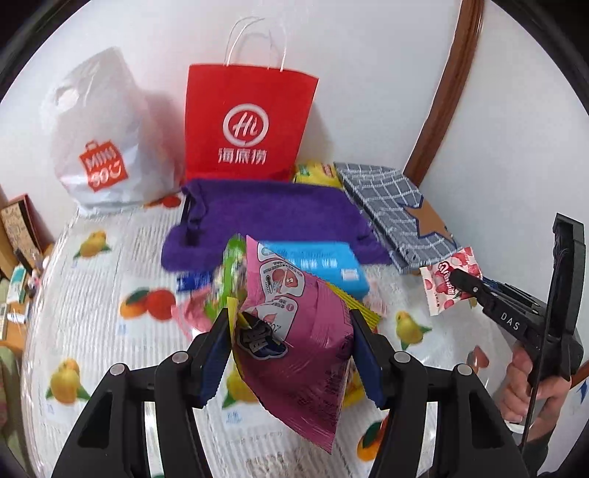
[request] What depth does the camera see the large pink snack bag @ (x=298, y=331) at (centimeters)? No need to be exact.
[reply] Close to 9 centimeters.
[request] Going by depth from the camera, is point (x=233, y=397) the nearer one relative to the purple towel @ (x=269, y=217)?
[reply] Yes
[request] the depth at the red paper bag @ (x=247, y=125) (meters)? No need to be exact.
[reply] The red paper bag @ (x=247, y=125) sits about 0.37 meters away.
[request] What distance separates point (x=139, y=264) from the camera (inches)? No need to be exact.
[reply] About 11 inches from the camera.
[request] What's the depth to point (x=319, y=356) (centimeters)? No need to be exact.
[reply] Approximately 9 centimeters.
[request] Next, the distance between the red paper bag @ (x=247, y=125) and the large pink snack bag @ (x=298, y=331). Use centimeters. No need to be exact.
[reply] Looks like 40 centimeters.
